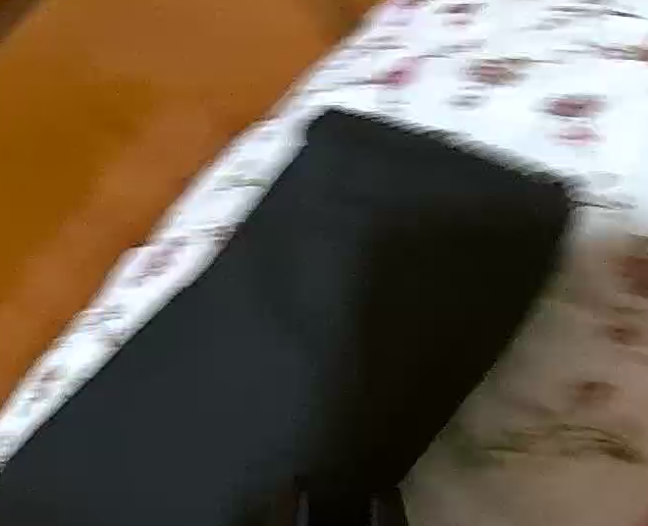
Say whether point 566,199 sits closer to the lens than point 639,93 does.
yes

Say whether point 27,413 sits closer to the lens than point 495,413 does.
no

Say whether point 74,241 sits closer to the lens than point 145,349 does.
no

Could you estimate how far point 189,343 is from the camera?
196mm

